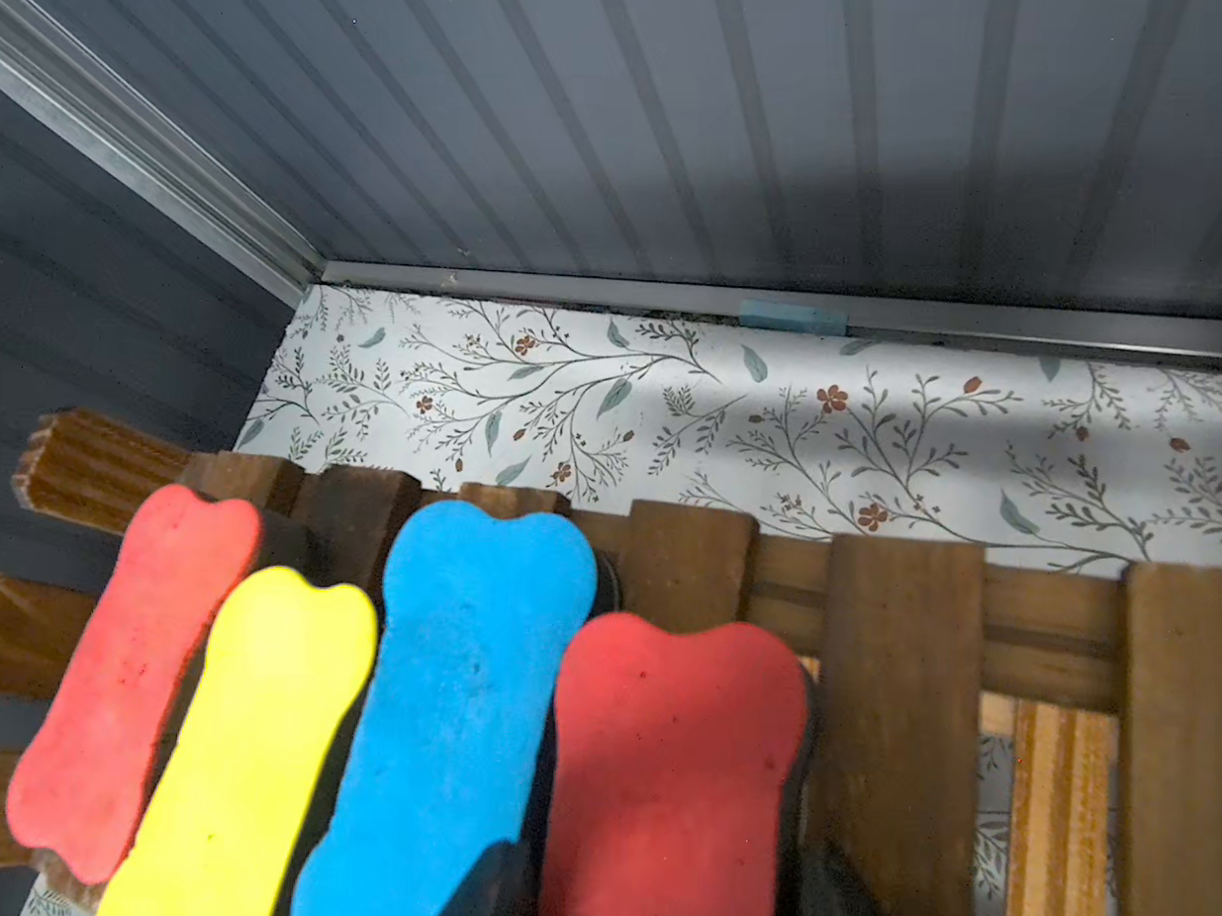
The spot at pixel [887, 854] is 27.2 cm above the work surface.
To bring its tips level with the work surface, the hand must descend 28.4 cm.
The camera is 38.6 cm above the work surface.
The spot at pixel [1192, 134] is 11.1 cm above the work surface.
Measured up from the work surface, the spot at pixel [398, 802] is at 29.3 cm.
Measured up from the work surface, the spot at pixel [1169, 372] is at 0.0 cm.
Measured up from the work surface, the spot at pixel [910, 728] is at 27.1 cm.
